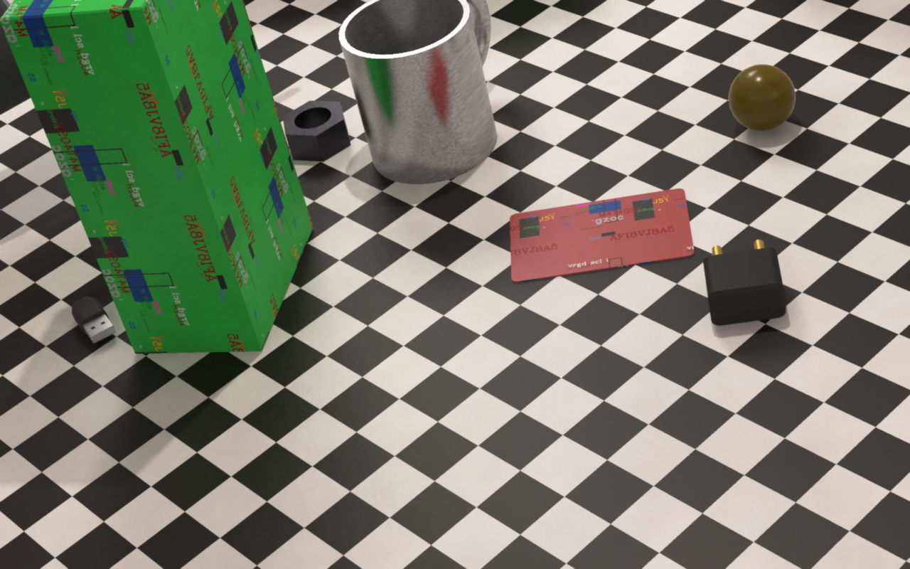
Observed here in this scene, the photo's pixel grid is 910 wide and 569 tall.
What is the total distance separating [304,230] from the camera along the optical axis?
883mm

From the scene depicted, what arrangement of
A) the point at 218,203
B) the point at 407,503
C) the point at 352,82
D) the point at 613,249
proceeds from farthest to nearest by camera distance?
the point at 352,82 > the point at 613,249 > the point at 218,203 > the point at 407,503

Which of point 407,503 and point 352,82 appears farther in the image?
point 352,82

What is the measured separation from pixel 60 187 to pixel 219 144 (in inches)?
8.74

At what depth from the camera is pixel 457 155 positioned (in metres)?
0.899

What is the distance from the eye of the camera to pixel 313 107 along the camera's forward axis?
95.5 centimetres

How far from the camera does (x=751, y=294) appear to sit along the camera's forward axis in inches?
29.98

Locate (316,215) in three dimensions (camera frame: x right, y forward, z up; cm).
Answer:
(-7.1, 90.3, 3.5)

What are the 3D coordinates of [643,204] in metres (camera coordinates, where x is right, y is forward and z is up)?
(0.091, 0.854, 0.039)

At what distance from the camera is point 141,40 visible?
72.3 centimetres

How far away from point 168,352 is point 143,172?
0.106m

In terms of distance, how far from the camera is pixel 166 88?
2.415 ft

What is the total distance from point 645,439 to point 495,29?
14.15 inches

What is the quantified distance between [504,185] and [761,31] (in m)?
0.178

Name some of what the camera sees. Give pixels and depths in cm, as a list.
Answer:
- plug (92, 318): 85.9 cm
- ball (761, 97): 86.1 cm

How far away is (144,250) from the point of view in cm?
79.8

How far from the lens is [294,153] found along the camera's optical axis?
945mm

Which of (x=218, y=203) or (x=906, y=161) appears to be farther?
(x=906, y=161)
